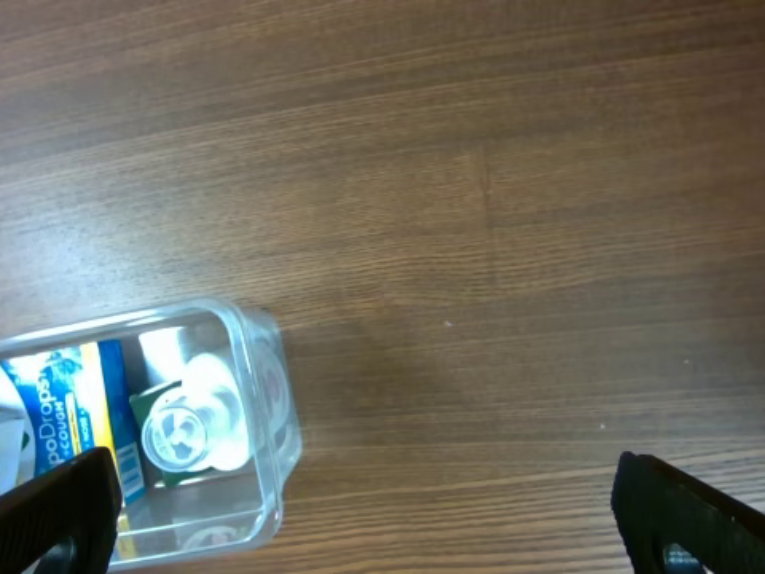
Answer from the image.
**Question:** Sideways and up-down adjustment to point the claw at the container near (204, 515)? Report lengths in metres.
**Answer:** Left 0.119 m; down 0.215 m.

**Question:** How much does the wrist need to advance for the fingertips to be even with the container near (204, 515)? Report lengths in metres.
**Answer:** Approx. 0.179 m.

